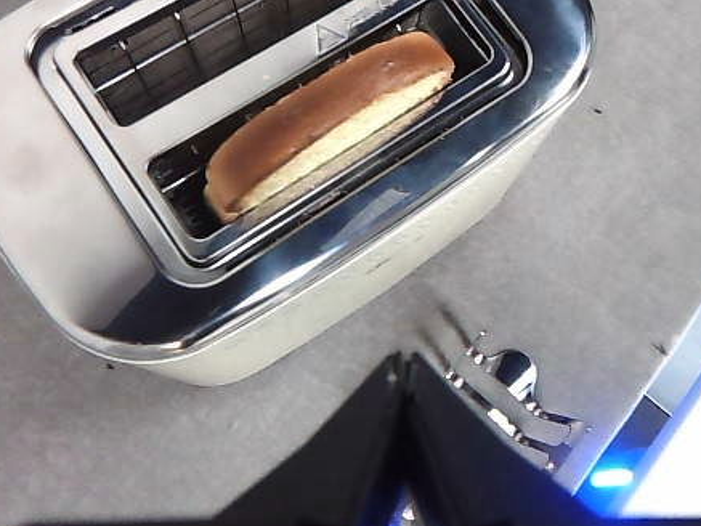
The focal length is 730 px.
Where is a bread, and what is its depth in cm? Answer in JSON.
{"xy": [332, 121], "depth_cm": 26.3}
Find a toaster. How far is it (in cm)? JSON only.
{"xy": [90, 108], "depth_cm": 27.2}
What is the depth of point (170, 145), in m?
0.274
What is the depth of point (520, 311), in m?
0.456
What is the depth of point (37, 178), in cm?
26.4
